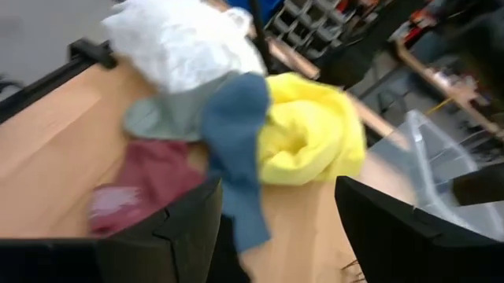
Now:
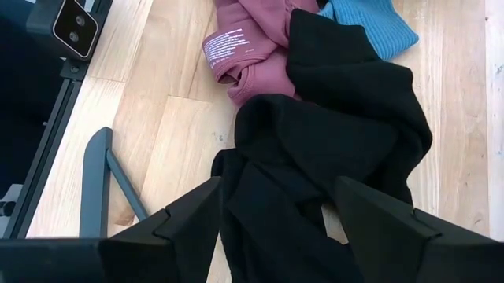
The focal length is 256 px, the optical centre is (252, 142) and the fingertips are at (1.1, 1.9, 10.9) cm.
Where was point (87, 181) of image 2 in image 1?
out of view
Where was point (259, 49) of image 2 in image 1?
[144, 213]
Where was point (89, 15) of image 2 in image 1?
out of view
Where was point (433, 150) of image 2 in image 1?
out of view
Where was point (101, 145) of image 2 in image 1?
out of view
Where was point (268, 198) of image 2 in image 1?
out of view
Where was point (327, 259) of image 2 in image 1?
out of view
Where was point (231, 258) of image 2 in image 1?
out of view
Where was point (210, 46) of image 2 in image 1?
[100, 195]
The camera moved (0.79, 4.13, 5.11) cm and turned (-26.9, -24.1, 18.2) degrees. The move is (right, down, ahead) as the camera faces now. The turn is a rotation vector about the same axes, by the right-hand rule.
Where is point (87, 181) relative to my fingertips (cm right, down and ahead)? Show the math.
In image 1: out of view, so can't triangulate
Depth: about 23.1 cm
Right of the camera: about -15.1 cm
Down from the camera: about 3.6 cm
Offset = (right, down, depth) - fingertips = (-15.1, 3.6, 23.1) - (1.1, 1.9, 10.9) = (-16.2, 1.7, 12.2) cm
Between the fingers? no
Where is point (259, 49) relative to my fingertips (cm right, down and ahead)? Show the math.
In image 1: (144, 213)
Lens distortion: small
Without the rotation = (144, 213) rotated by (26.9, 24.1, -18.2) degrees = (265, 101)
Disparity in y = 101 - 49 = 52 px
Pixels from centre = 101 - 142 = -41 px
Depth = (focal length * move down - pixels from centre * move ahead) / disparity = (256 * 4.13 - (-41) * 5.11) / 52 = (1057.28 - (-209.51)) / 52 = 1266.79 / 52 = 24.4 cm
Right of the camera = (x - centre x) * depth / focal length = (259 - 252) * 24.4 / 256 = 0.7 cm
Down from the camera = (y - centre y) * depth / focal length = (49 - 142) * 24.4 / 256 = -8.9 cm
Offset = (right, down, depth) - fingertips = (0.7, -8.9, 24.4) - (1.1, 1.9, 10.9) = (-0.4, -10.8, 13.5) cm
Between the fingers? no
